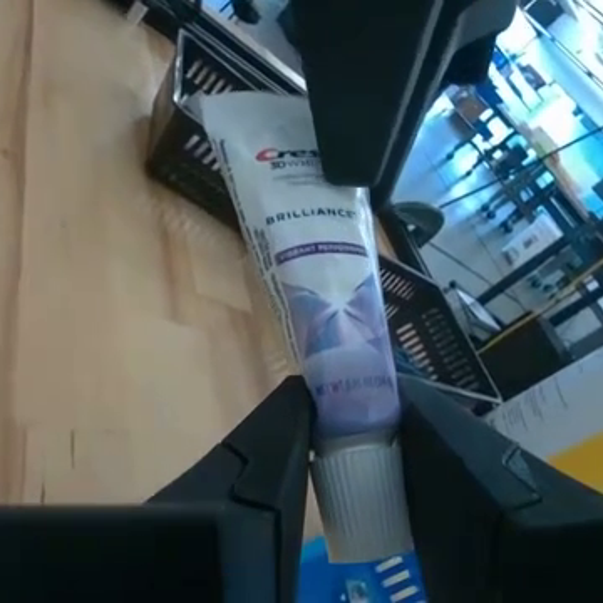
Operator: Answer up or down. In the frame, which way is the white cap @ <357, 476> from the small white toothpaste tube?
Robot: Down
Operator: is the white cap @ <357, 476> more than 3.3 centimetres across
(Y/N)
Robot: N
